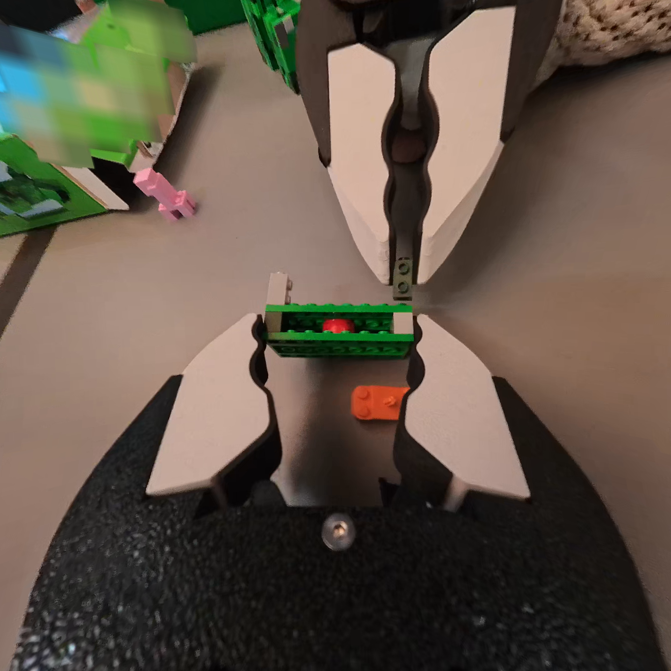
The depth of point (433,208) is 10.6 centimeters.
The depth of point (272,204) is 22.3 centimeters.
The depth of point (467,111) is 10.0 centimeters.
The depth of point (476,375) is 9.0 centimeters.
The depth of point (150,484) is 6.0 centimeters.
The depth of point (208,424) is 7.3 centimeters.
